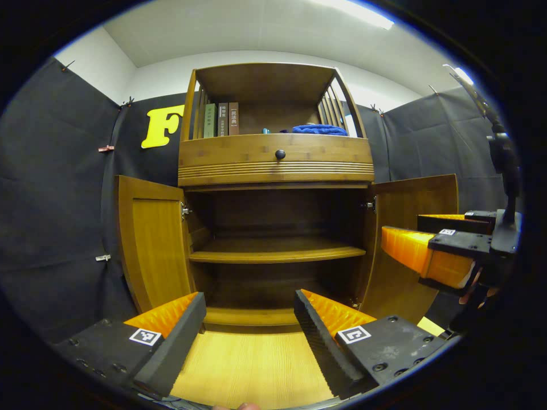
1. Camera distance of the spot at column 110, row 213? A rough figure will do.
744 mm
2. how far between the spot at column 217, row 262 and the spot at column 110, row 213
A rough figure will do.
841 mm
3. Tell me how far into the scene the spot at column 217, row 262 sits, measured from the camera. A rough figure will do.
475 mm
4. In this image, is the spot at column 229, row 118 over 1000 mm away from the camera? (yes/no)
no
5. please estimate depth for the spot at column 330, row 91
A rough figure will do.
651 mm
